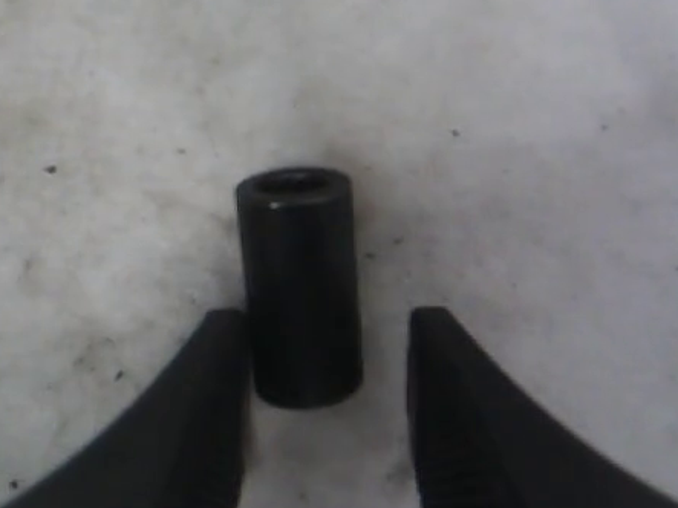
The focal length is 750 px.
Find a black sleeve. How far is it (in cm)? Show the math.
Pixel: (297, 285)
Opposite edges: (292, 167), (307, 408)
Size in pixels = √((307 − 292)² + (408 − 167)²) = 241 px
Real size ≈ 3.7 cm
Distance = focal length × real size / size in pixels = 750 × 3.7 / 241 = 11.5 cm
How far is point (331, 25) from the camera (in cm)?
11.8
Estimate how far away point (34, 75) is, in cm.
11.5
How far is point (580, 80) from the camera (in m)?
0.124
